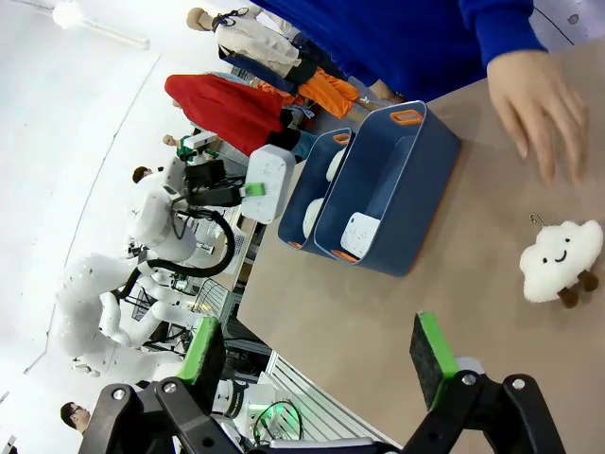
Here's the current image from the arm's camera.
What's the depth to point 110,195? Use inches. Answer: 170.2
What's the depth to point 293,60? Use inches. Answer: 76.1
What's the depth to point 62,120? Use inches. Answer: 152.6
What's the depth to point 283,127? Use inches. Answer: 105.9
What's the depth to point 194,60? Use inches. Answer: 176.2
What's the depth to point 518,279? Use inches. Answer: 13.4
